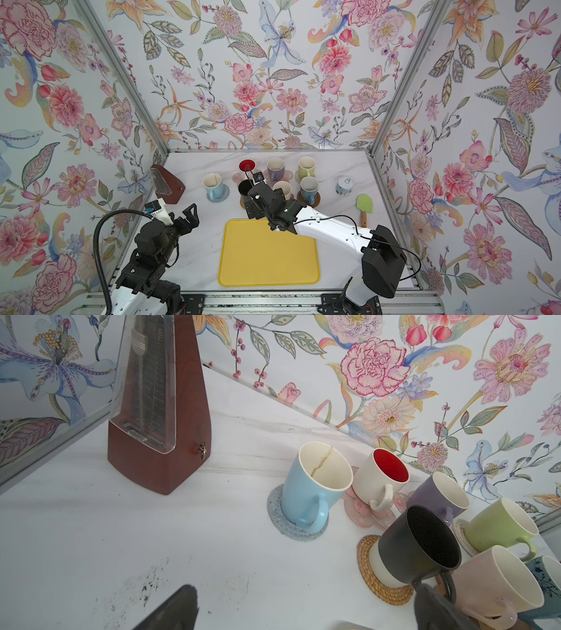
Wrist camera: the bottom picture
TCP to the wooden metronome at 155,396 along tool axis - 18.5 centimetres
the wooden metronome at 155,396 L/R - left
